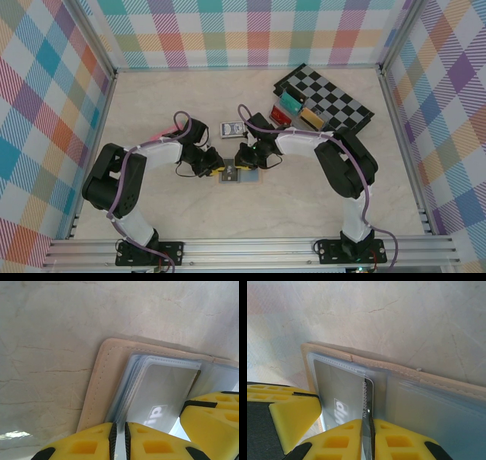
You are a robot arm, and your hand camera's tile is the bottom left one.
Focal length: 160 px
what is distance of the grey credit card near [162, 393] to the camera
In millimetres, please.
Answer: ~101 millimetres
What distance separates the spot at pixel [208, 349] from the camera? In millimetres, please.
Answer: ~125 millimetres
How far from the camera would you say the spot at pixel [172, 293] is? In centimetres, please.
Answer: ~7.8 centimetres
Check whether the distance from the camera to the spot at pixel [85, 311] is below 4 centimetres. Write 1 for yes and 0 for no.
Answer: 0
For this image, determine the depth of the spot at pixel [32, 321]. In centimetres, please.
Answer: ~5.2 centimetres
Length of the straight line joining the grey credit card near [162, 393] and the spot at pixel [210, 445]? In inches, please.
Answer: ~1.6 inches
